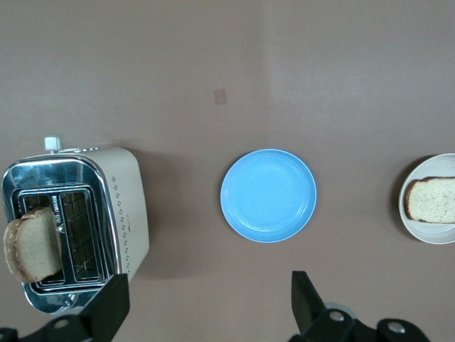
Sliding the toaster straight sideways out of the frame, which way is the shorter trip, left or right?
left

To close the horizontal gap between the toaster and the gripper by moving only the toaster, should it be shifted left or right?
right

